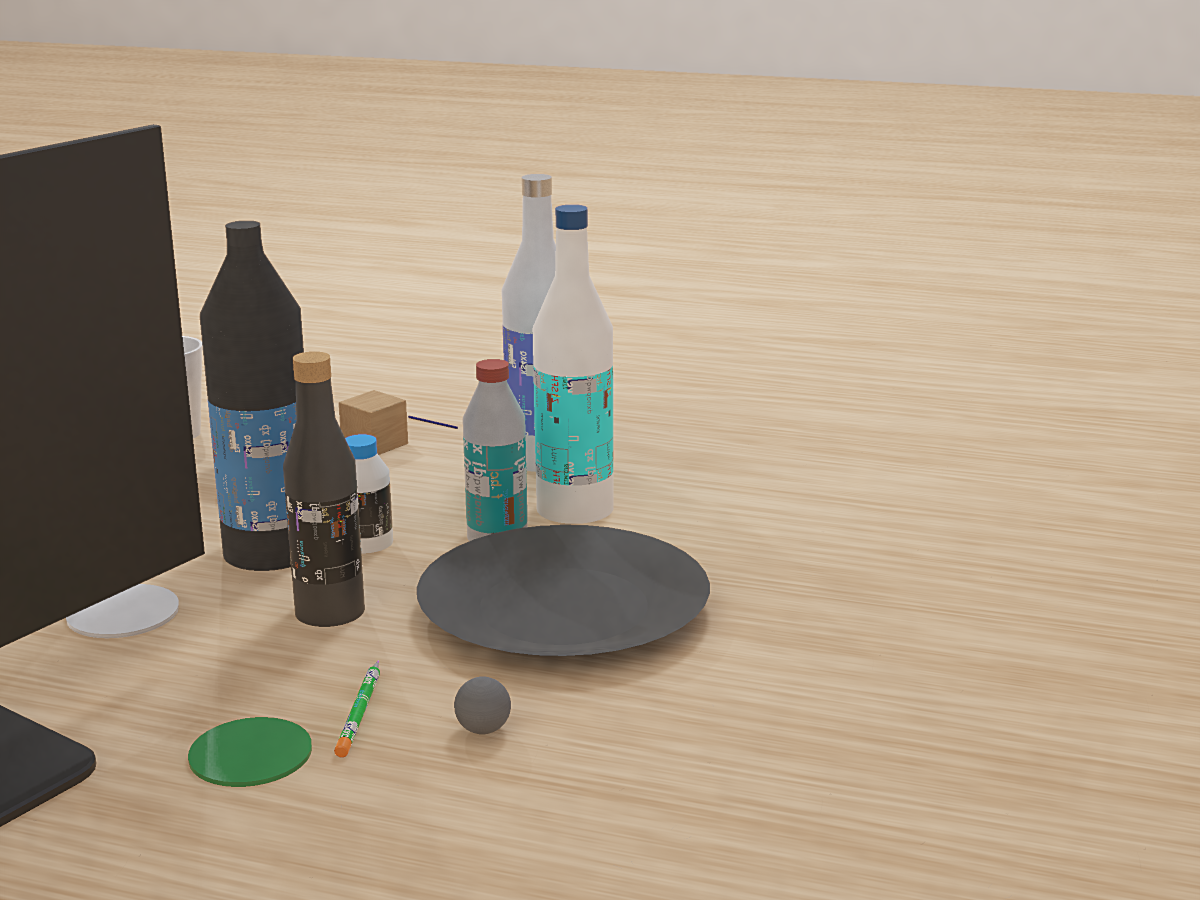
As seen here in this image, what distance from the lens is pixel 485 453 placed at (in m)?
1.527

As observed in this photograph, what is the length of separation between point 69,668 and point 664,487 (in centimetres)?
61.7

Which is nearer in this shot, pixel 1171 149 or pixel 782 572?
pixel 782 572

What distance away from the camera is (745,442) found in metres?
1.809

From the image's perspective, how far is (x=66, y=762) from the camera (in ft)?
3.952

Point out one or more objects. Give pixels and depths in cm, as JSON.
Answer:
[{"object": "coaster", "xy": [250, 752], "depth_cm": 122.7}]

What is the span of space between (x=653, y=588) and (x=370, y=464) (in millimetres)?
287

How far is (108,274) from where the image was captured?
1.220 metres

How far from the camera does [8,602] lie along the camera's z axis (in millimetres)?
1210

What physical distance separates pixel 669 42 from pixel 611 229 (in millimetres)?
1592

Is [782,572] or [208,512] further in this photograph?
[208,512]

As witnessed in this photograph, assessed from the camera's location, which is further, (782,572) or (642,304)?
(642,304)

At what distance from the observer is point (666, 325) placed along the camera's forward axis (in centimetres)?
220.2

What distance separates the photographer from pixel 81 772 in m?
1.195

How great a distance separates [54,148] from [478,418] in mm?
485

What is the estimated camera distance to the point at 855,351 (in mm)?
2097

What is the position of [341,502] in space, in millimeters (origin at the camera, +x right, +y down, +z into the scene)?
(-214, 43, 1383)

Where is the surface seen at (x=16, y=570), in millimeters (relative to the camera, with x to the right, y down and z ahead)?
(-423, 87, 1210)
